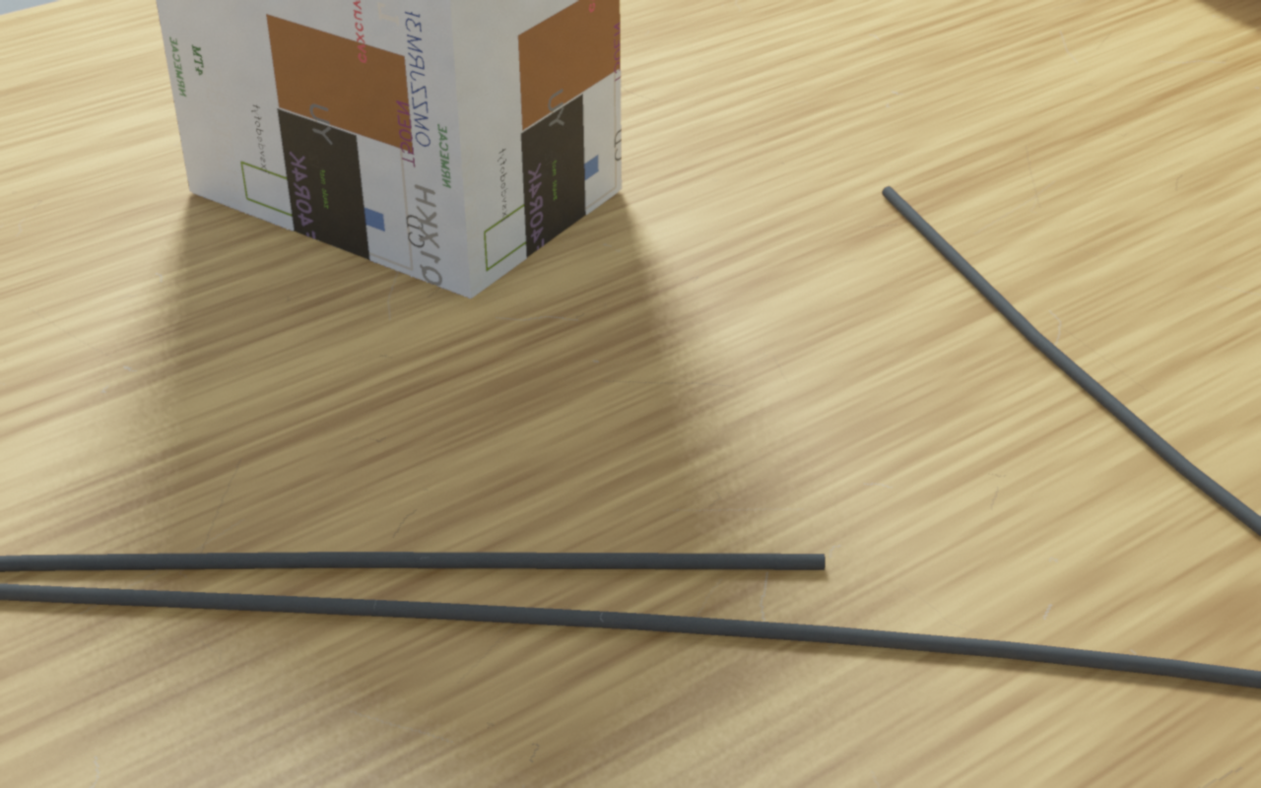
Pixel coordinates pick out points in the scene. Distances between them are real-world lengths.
- If I drew a straight line from pixel (1048,125) to pixel (253,96), how long would it be?
- ~20.7 centimeters.
- Between pixel (119,651) and pixel (246,124), which is at greater depth?
- Pixel (246,124).
- How much distance lies between pixel (1136,785) and pixel (308,13), point to point?
- ~23.1 centimeters.
- Answer this for the image: pixel (1136,785) closer to the camera than pixel (1048,125)? (Y/N)
- Y.
- Camera distance of pixel (596,95)?
- ~40.5 centimeters.
- I'd like the distance from the camera to pixel (253,96).
- ~39.7 centimeters.
- What is the distance between the camera and pixel (308,13)?
- ~37.2 centimeters.
